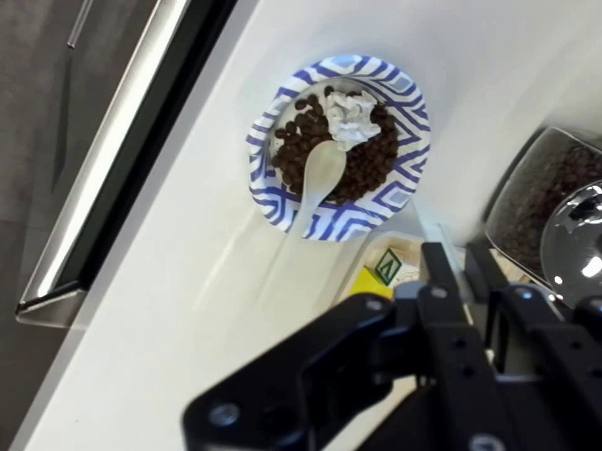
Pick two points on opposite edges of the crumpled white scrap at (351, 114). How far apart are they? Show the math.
Actual size ≈ 3.7 cm
Opposite edges: (346, 94), (360, 143)
Size in the image = √((360 − 346)² + (143 − 94)²) = 51 px
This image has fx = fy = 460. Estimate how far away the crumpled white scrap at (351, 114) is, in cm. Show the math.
Distance = focal length × actual size ÷ size in the image = 460 × 3.7 ÷ 51 = 33.4 cm
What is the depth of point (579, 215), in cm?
39.2
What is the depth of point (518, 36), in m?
0.41
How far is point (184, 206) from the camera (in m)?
0.35
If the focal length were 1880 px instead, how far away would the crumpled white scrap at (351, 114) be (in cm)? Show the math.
Distance = focal length × actual size ÷ size in the image = 1880 × 3.7 ÷ 51 = 136.4 cm
